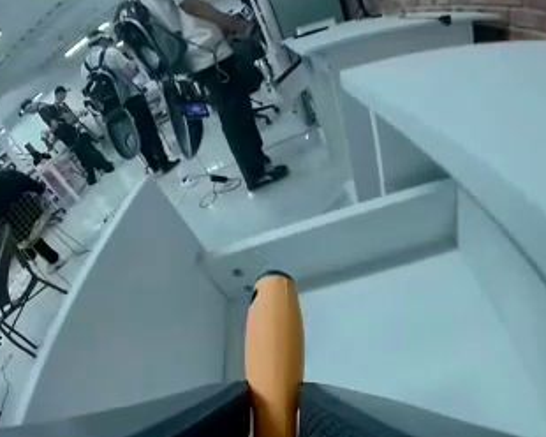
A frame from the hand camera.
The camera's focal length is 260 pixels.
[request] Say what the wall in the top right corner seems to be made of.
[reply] It seems to be made of reddish-brown brick.
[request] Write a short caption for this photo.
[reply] A gripper holds an orange-handled object over an empty white drawer while people stand in the room beyond.
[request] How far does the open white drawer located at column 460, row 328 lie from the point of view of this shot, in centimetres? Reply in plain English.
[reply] The estimated depth of the open white drawer located at column 460, row 328 from the camera is 20.2 cm.
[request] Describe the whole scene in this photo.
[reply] A gripper holds an object with an orange handle above an open, empty white compartment that looks like a drawer. Behind it, several people stand in a bright room with a shiny floor, some of them wearing backpack-like gear. White furniture, chairs and cables are also visible, and the view is tilted.
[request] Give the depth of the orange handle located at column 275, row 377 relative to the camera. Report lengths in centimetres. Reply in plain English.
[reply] The orange handle located at column 275, row 377 sits 10.1 cm from the camera.
